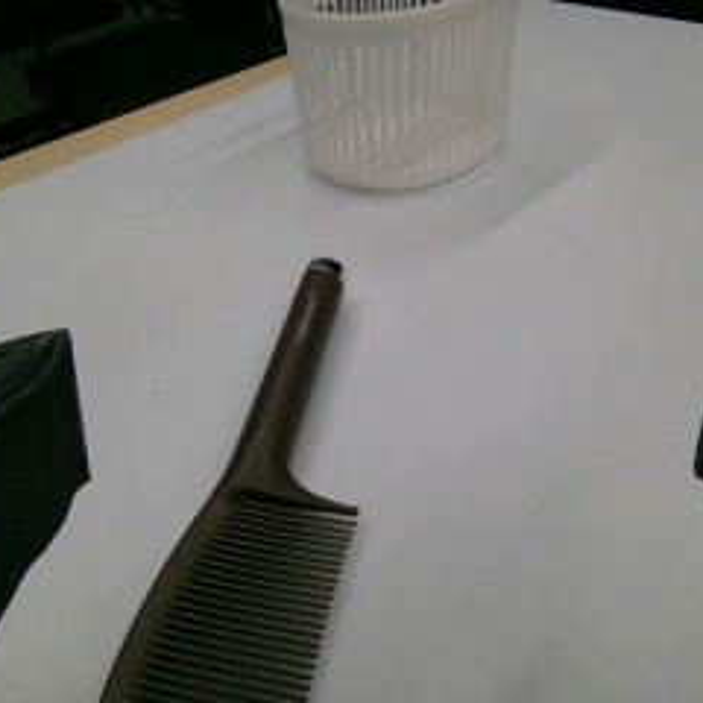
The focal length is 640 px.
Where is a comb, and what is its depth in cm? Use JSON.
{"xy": [227, 631], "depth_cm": 16.9}
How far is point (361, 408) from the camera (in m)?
0.234
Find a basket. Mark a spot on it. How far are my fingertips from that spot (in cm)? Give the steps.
Where the fingertips would meet: at (402, 363), depth ≈ 11.2 cm
Basket: at (399, 62), depth ≈ 29.4 cm
Ahead = object depth − fingertip depth = 29.4 − 11.2 = 18.2 cm
Right of the fingertips ≈ 1.5 cm
Down from the fingertips ≈ -13.6 cm
Distance = √(ahead² + right² + down²) = √(18.2² + 1.5² + (-13.6)²) = 22.8 cm
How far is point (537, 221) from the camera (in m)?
0.322
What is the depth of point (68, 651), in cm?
17.4
